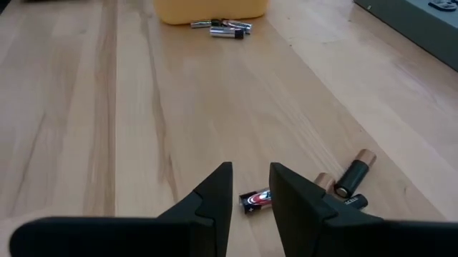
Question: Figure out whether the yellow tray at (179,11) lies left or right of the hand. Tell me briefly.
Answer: Going by the photo, left.

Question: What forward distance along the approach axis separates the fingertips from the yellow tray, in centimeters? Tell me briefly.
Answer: About 27.5 centimetres.

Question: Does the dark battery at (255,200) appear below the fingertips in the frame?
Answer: Yes.

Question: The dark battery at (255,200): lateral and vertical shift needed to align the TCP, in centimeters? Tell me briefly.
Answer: 0.7 centimetres right and 5.1 centimetres down, roughly.

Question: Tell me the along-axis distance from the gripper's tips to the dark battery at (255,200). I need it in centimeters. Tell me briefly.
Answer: 4.4 centimetres.

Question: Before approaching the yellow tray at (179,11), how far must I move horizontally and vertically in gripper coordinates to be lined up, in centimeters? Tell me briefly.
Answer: Go 8.5 centimetres left and 9.9 centimetres up.

